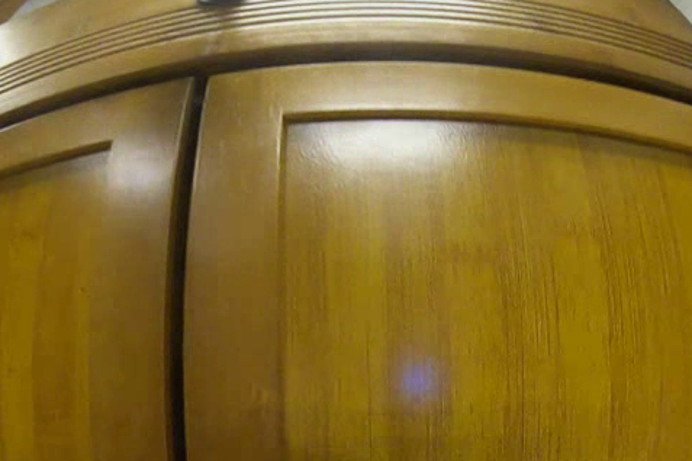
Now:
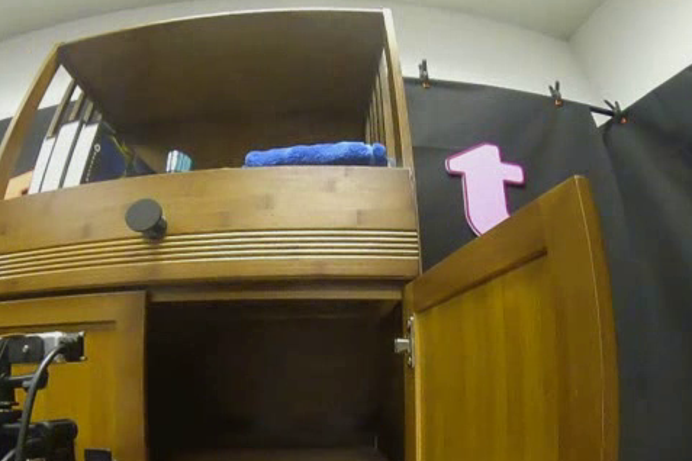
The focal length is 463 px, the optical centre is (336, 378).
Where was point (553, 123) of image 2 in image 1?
hidden
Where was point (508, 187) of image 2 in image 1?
hidden
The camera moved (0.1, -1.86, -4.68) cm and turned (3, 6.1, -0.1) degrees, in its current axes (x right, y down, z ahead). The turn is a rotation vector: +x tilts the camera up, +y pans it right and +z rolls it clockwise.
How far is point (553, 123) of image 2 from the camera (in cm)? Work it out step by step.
Same point in image 1: hidden, so can't triangulate
Depth by eye: about 39.2 cm
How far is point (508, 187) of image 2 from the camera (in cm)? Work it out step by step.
Same point in image 1: hidden, so can't triangulate
Depth by eye: about 36.4 cm
